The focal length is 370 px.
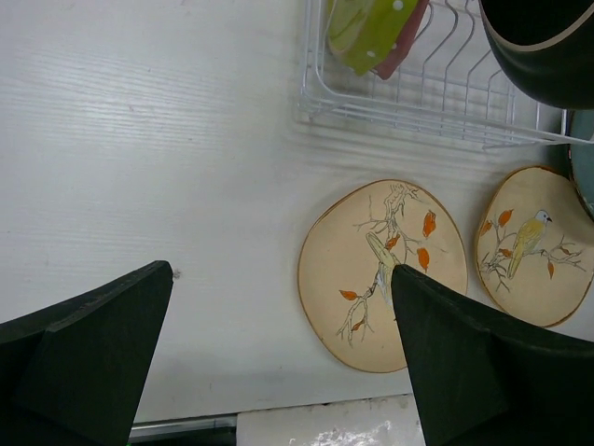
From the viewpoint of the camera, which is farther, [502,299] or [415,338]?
[502,299]

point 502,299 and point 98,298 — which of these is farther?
point 502,299

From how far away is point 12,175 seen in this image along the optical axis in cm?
30.8

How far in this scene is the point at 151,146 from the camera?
1.123 ft

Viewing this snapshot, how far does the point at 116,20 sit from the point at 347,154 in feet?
0.850

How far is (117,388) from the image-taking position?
4.12 inches

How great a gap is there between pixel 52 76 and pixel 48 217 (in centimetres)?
12.6

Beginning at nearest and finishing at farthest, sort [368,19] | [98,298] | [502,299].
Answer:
1. [98,298]
2. [368,19]
3. [502,299]

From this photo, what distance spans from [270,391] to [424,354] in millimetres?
299

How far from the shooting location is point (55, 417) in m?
0.077

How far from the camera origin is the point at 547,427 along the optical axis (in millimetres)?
61

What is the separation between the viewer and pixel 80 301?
9.8 centimetres

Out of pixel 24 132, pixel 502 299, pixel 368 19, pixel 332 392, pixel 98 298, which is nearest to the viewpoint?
pixel 98 298

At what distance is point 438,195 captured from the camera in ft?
1.430

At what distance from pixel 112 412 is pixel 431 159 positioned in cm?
41.6

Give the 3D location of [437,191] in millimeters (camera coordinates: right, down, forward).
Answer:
(168, -37, 436)

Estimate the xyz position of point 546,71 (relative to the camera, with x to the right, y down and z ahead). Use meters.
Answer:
(0.167, -0.101, 0.244)

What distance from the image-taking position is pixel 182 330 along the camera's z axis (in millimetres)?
347

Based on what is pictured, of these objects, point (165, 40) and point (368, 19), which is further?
point (165, 40)

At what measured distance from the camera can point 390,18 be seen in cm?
25.4

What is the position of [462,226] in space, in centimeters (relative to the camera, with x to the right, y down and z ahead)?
(20.2, 0.4, 44.4)

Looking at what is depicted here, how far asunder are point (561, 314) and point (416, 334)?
0.463 meters

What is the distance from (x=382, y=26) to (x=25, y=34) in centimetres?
30.3
